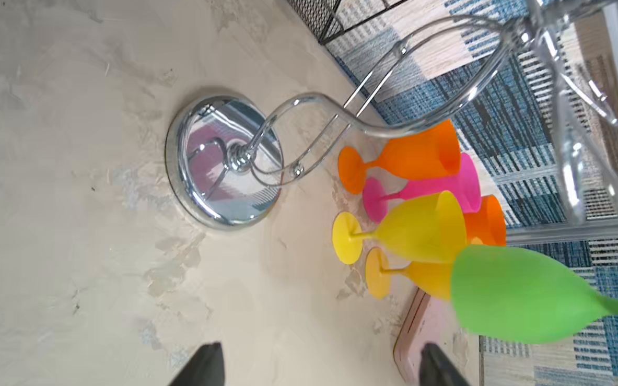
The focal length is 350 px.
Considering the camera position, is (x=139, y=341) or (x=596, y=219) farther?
(x=596, y=219)

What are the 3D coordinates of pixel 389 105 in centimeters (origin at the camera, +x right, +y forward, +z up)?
(16.4, 69.5, 16.8)

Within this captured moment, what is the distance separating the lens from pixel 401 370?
590 mm

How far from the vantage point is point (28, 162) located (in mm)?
278

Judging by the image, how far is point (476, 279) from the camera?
1.083 ft

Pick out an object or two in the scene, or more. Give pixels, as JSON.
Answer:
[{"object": "green glass", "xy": [515, 299]}]

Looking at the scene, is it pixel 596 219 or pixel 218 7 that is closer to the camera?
pixel 218 7

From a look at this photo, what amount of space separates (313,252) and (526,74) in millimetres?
451

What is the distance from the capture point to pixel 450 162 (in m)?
0.50

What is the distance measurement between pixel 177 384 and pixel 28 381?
0.26 m

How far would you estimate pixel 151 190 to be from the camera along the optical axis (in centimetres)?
34.2

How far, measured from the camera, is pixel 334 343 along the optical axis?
492 mm

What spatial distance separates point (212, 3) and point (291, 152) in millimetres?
201

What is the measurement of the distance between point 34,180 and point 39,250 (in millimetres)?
50

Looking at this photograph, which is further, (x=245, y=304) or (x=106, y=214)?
(x=245, y=304)

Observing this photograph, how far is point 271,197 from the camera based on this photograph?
423 millimetres

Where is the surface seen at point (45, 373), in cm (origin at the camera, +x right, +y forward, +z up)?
(-19.0, 27.2, -12.1)

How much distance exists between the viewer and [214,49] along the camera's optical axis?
16.40 inches
